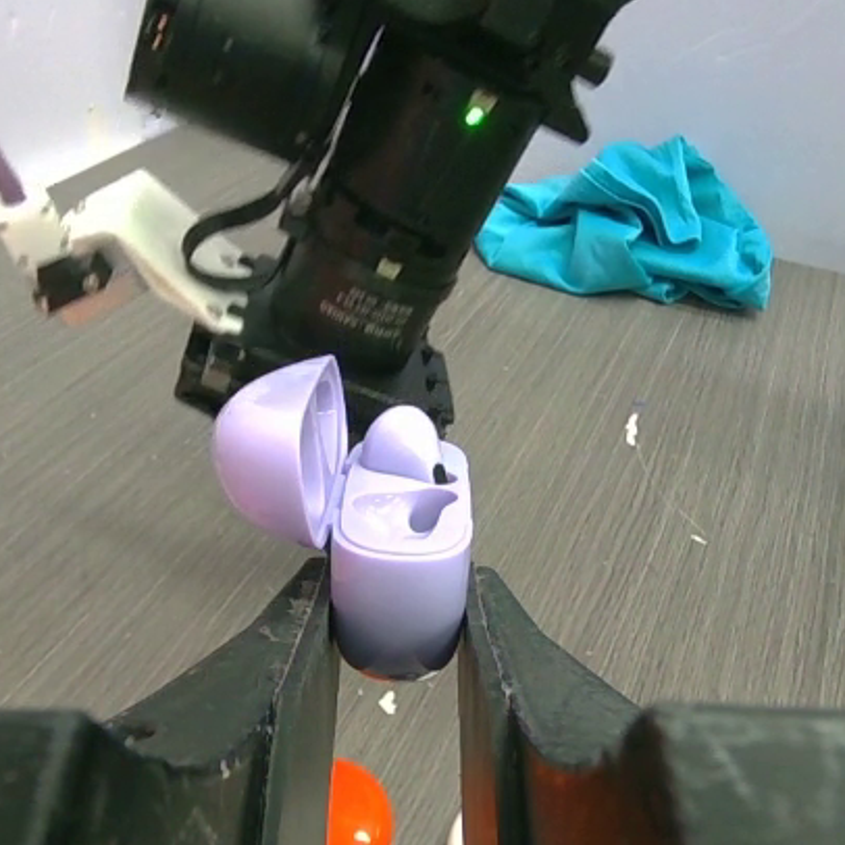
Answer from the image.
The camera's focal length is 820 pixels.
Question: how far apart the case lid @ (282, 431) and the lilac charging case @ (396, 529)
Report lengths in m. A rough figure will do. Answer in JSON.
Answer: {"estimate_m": 0.02}

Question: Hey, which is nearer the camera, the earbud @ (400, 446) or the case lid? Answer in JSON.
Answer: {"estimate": "case lid"}

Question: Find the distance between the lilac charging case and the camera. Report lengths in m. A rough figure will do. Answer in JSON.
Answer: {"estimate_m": 0.11}

